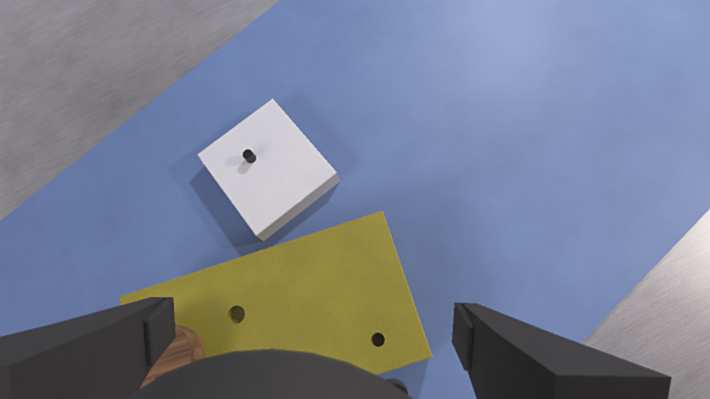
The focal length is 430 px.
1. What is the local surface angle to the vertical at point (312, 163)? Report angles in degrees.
90°
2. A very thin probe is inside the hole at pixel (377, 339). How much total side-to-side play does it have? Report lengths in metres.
0.006 m
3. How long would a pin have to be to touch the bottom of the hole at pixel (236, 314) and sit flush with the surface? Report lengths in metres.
0.005 m
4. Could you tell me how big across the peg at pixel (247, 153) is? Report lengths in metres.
0.006 m
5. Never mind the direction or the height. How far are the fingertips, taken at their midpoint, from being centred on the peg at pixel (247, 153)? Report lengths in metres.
0.113 m
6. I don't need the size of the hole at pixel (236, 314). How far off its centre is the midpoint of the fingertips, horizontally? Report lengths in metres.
0.052 m
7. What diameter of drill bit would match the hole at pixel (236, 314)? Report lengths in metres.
0.009 m
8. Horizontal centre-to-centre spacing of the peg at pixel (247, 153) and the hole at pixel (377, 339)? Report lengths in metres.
0.125 m
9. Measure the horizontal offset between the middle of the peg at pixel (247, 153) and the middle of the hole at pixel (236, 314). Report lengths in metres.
0.090 m
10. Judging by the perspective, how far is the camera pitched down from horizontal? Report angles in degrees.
70°
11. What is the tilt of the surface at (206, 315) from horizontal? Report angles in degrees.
0°
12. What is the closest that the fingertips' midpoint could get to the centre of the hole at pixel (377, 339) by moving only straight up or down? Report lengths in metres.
0.015 m
